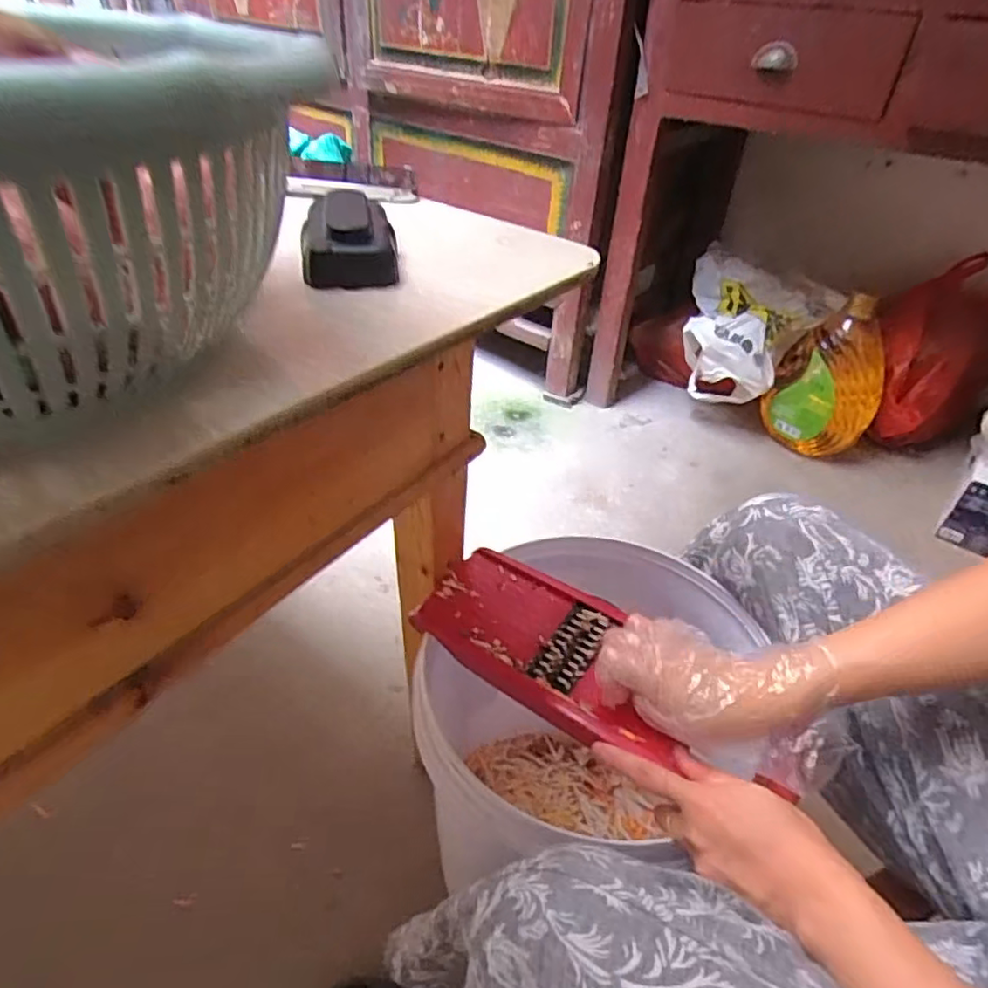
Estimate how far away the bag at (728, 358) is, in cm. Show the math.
Opposite edges: (742, 313), (742, 404)
Real size ≈ 20.0 cm
Apparent size = 404 - 313 = 91 px
Focal length ≈ 610 px
Distance = focal length · real size / apparent size = 610 · 20.0 / 91 = 134.1 cm
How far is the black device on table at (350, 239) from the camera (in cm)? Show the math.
Opposite edges: (350, 189), (350, 290)
Real size ≈ 5.7 cm
Apparent size = 290 - 189 = 101 px
Distance = focal length · real size / apparent size = 610 · 5.7 / 101 = 34.4 cm
